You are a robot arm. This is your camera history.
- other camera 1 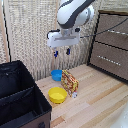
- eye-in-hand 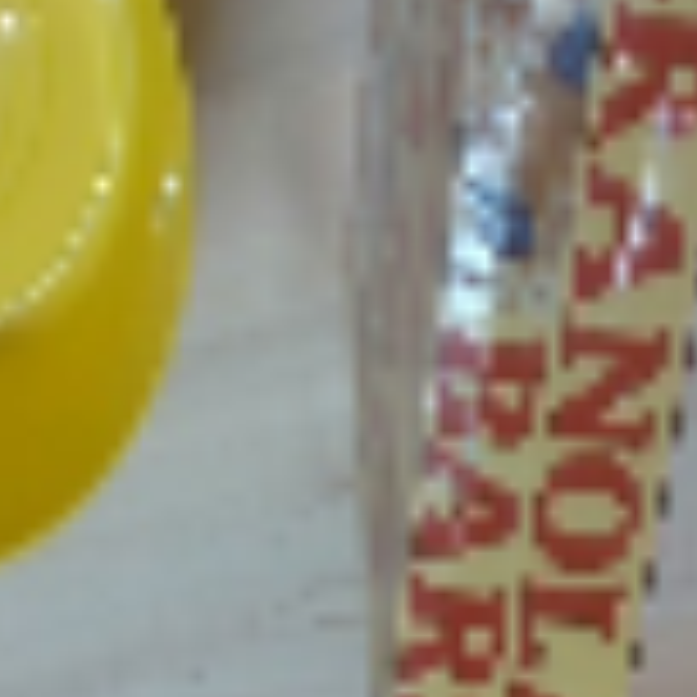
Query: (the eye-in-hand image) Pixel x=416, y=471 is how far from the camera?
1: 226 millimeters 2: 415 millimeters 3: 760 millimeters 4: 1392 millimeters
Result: 1: 226 millimeters
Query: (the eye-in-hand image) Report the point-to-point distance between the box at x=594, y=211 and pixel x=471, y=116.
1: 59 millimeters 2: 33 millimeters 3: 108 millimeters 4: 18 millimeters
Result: 4: 18 millimeters
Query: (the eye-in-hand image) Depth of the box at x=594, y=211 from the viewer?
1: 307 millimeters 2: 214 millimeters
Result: 2: 214 millimeters
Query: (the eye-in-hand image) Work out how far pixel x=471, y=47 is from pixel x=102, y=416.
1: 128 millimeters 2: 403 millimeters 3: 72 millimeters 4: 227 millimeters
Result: 1: 128 millimeters
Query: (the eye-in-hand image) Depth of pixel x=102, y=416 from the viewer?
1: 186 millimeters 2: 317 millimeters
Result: 2: 317 millimeters
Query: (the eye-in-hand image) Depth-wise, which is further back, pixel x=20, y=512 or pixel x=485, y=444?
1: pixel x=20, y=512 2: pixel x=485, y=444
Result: 1: pixel x=20, y=512
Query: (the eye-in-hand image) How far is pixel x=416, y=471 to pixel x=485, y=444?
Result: 10 millimeters.
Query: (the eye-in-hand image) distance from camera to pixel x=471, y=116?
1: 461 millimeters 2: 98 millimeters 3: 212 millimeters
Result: 3: 212 millimeters
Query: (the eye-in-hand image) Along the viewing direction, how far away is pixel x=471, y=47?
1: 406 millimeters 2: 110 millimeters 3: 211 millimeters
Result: 3: 211 millimeters
